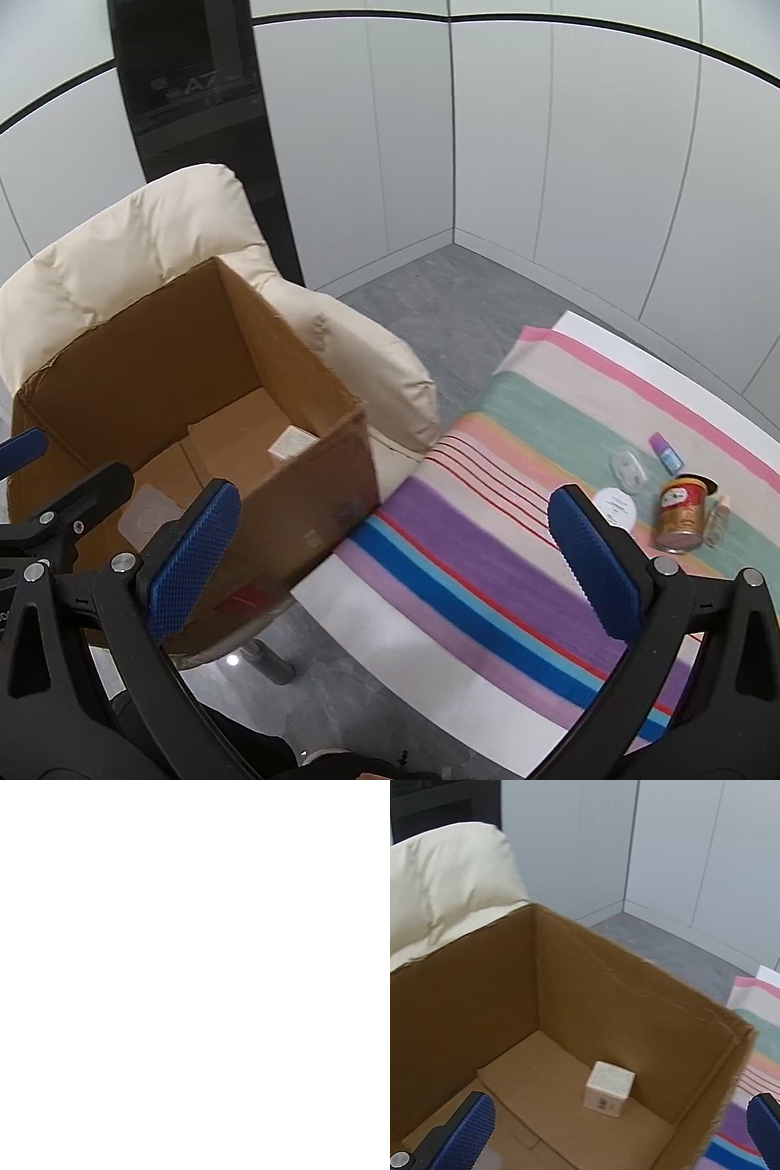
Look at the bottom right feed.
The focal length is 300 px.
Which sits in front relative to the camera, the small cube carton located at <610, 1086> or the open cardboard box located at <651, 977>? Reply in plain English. Of the small cube carton located at <610, 1086> and the open cardboard box located at <651, 977>, nearest the camera position is the open cardboard box.
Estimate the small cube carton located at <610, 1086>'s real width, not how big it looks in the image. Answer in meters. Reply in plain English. For the small cube carton located at <610, 1086>, the width is 0.054 m.
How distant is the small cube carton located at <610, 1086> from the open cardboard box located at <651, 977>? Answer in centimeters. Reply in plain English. As the crow flies, the open cardboard box located at <651, 977> to the small cube carton located at <610, 1086> is 15.1 cm.
